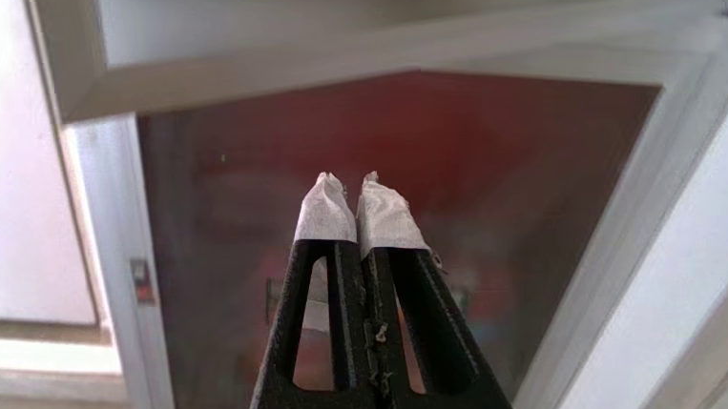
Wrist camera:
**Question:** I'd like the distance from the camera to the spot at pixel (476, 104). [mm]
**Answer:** Approximately 666 millimeters

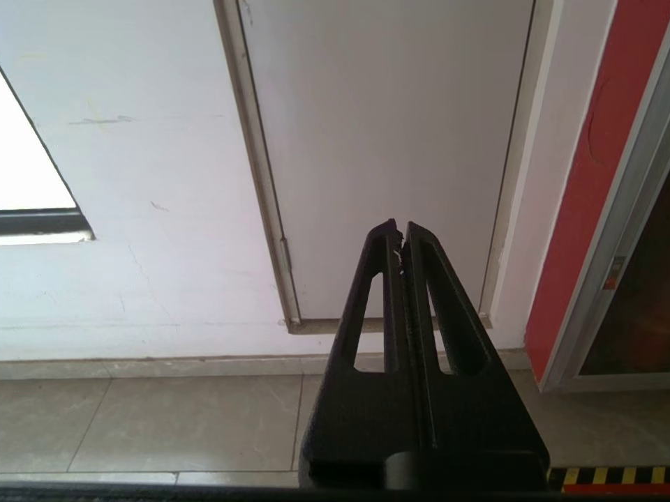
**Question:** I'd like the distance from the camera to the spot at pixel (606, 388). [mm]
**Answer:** Approximately 1077 millimeters

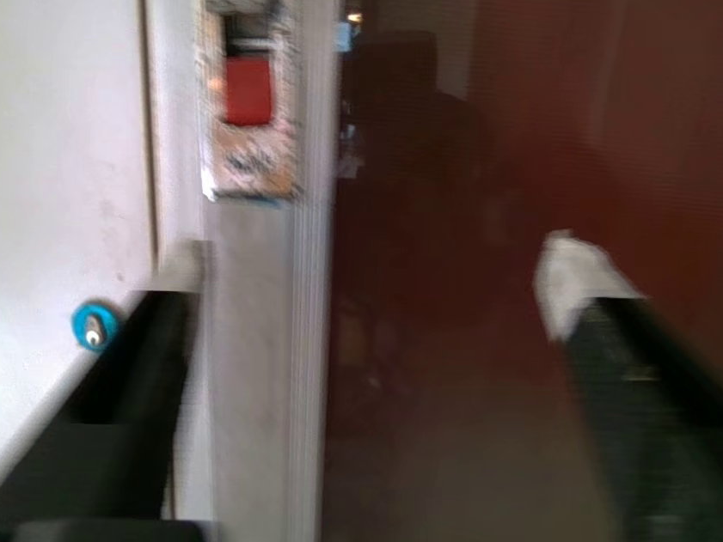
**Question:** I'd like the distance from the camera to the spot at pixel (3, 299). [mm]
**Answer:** Approximately 475 millimeters

